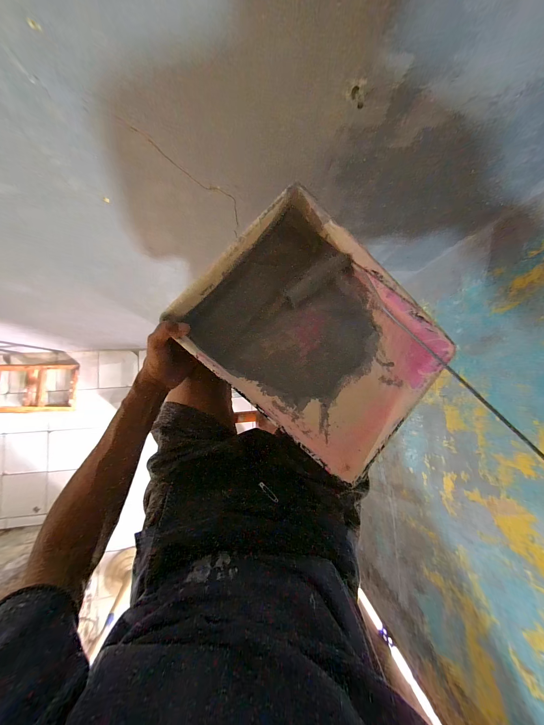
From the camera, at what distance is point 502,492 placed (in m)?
0.64

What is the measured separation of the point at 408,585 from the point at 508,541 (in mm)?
631

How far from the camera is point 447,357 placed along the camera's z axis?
15.89 inches

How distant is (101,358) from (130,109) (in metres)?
2.41

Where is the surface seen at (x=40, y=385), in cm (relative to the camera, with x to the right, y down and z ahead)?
(-176.4, 17.9, 193.1)

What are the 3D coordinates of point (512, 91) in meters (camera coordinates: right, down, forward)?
(0.321, -0.362, 0.338)

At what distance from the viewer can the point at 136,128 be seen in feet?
1.18

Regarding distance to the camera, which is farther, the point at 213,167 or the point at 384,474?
the point at 384,474

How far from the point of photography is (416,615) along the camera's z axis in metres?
1.00

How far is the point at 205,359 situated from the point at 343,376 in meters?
0.21

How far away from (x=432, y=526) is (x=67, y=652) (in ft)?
3.43

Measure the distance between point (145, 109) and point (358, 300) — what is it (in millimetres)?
396

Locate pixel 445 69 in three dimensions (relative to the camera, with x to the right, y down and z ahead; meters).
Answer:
(0.213, -0.359, 0.310)

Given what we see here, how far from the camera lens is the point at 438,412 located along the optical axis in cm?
83.2

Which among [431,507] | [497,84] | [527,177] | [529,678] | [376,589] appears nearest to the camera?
[497,84]

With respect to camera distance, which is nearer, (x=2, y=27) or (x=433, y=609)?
(x=2, y=27)

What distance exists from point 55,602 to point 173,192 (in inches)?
23.63

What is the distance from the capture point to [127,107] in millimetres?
334

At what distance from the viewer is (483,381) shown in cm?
67.0

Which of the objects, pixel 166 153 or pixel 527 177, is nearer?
pixel 166 153

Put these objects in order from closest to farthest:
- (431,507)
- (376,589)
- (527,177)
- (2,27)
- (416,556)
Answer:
(2,27) < (527,177) < (431,507) < (416,556) < (376,589)

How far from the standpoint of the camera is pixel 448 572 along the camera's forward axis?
832 mm

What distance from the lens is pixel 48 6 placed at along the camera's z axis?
0.24m
